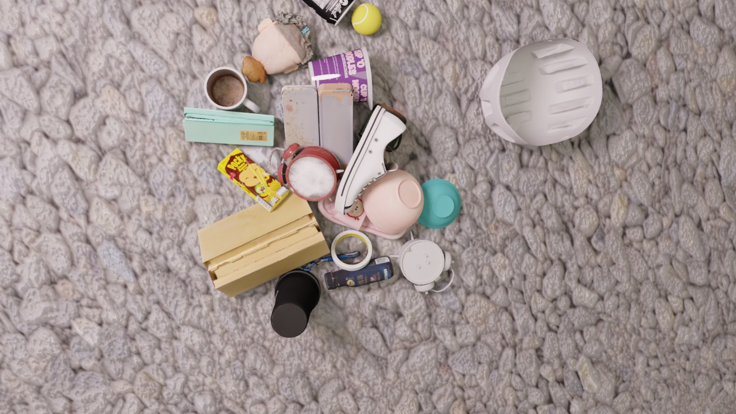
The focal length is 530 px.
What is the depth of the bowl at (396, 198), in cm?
117.7
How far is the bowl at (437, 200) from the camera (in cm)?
124.6
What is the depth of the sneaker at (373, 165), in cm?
111.3
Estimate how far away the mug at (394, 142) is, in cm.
118.7
